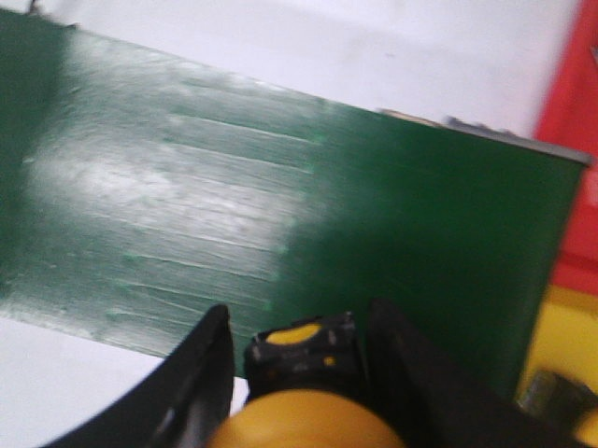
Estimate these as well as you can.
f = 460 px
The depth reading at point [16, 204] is 23.4 cm.
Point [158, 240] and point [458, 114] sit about 20.1 cm from each other.
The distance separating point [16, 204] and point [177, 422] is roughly 21.0 cm.
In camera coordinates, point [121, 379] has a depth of 30.0 cm.
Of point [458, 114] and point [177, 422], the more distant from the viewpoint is point [458, 114].
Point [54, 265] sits 23.2 cm from the camera.
